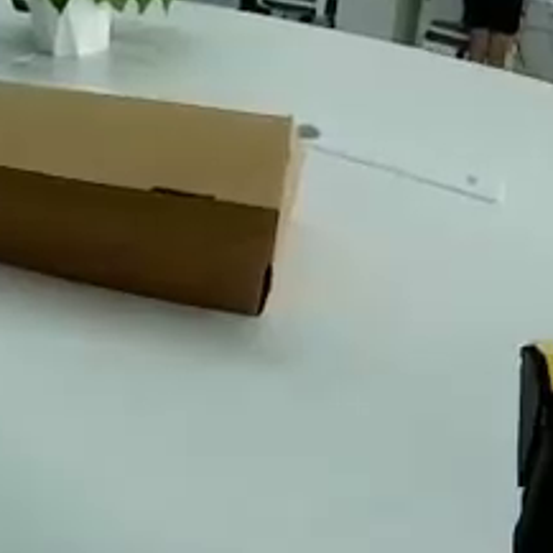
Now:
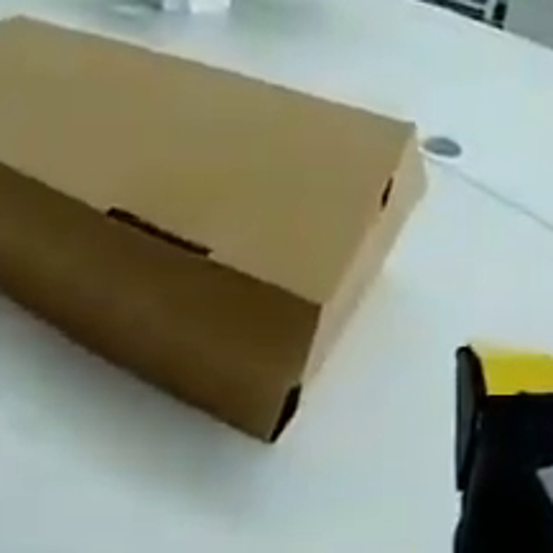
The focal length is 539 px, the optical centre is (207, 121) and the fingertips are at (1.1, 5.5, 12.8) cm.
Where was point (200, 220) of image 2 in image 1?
[199, 186]
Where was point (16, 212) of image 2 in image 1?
[64, 213]
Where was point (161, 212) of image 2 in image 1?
[175, 184]
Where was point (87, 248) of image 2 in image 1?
[121, 221]
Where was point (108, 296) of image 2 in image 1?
[139, 246]
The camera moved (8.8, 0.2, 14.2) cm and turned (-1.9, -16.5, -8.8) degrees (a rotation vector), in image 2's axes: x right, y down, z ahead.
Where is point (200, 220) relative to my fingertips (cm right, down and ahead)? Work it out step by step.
In image 1: (199, 186)
Lens distortion: small
With the camera's turn undone = (199, 186) rotated by (1.9, 16.5, 8.8) degrees = (348, 180)
Disparity in x = 348 - 200 = 148 px
Pixels from centre = 348 - 207 = 141 px
Depth = (focal length * move right - pixels from centre * move ahead) / disparity = (539 * 8.8 - 141 * 14.2) / 148 = (4743.2 - 2002.2) / 148 = 2741 / 148 = 18.5 cm
Right of the camera = (x - centre x) * depth / focal length = (200 - 207) * 18.5 / 539 = -0.2 cm
Down from the camera = (y - centre y) * depth / focal length = (220 - 121) * 18.5 / 539 = 3.4 cm
From the fingertips = (right, down, depth) - fingertips = (-0.2, 3.4, 18.5) - (1.1, 5.5, 12.8) = (-1.3, -2.1, 5.7) cm
If I closed now, would that point be between the fingertips? no
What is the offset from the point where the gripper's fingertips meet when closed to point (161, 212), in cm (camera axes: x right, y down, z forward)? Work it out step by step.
In image 1: (175, 184)
Lens distortion: small
With the camera's turn undone = (175, 184) rotated by (1.9, 16.5, 8.8) degrees = (323, 173)
Disparity in x = 323 - 161 = 162 px
Pixels from centre = 323 - 207 = 116 px
Depth = (focal length * move right - pixels from centre * move ahead) / disparity = (539 * 8.8 - 116 * 14.2) / 162 = (4743.2 - 1647.2) / 162 = 3096 / 162 = 19.1 cm
Right of the camera = (x - centre x) * depth / focal length = (161 - 207) * 19.1 / 539 = -1.6 cm
Down from the camera = (y - centre y) * depth / focal length = (212 - 121) * 19.1 / 539 = 3.2 cm
From the fingertips = (right, down, depth) - fingertips = (-1.6, 3.2, 19.1) - (1.1, 5.5, 12.8) = (-2.7, -2.3, 6.3) cm
If I closed now, would that point be between the fingertips? no
